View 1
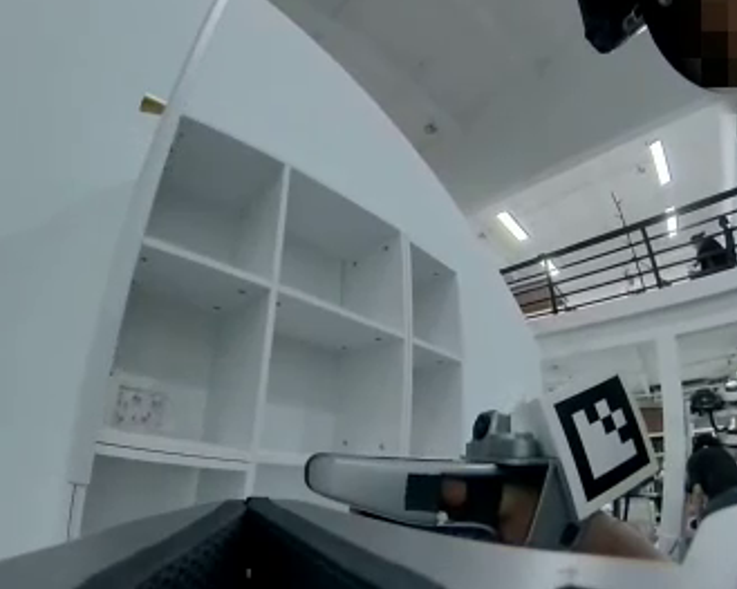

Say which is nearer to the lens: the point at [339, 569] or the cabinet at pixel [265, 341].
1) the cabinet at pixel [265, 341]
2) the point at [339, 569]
2

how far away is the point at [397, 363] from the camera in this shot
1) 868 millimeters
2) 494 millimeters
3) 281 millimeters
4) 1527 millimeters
1

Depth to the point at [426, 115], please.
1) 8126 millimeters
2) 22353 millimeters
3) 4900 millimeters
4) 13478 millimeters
3

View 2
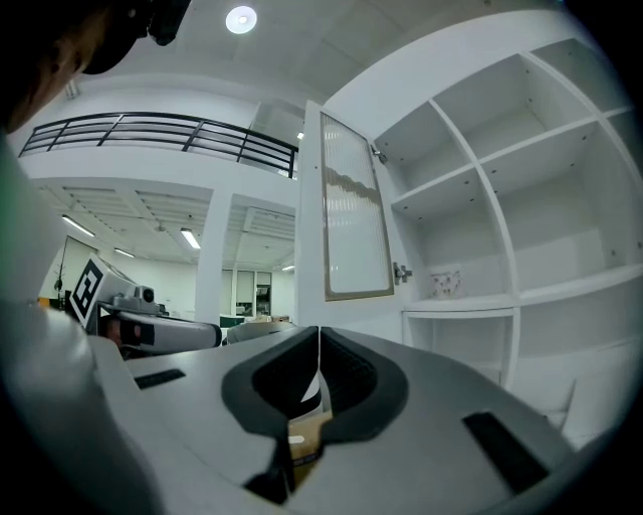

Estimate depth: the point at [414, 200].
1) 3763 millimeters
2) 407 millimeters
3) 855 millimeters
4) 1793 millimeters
2

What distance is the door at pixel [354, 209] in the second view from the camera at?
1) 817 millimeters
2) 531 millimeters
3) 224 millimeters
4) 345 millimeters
4

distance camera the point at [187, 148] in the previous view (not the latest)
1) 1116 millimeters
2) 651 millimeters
2

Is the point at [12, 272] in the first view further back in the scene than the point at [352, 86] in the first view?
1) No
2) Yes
1

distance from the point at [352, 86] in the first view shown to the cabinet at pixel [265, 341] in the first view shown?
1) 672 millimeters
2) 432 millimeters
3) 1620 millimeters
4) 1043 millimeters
3

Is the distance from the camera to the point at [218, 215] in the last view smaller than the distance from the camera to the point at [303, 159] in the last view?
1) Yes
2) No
2

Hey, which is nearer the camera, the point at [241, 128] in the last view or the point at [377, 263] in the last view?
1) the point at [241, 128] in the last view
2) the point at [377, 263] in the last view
2

